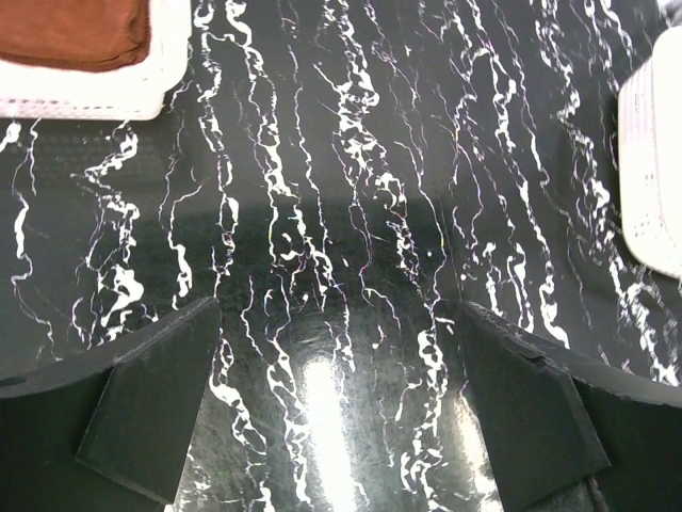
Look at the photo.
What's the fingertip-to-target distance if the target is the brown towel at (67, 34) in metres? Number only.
0.444
